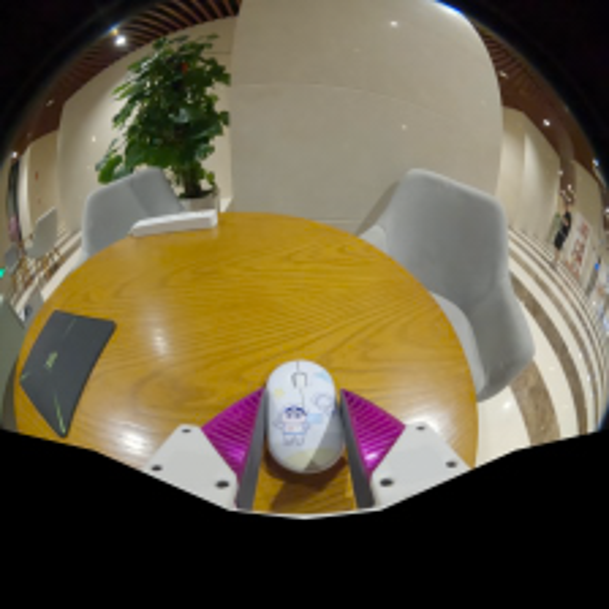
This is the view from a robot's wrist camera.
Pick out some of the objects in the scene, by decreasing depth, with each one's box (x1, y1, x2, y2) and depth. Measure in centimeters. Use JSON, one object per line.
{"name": "gray chair", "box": [362, 169, 536, 400], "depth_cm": 77.9}
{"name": "white rectangular box", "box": [130, 209, 218, 237], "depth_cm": 46.7}

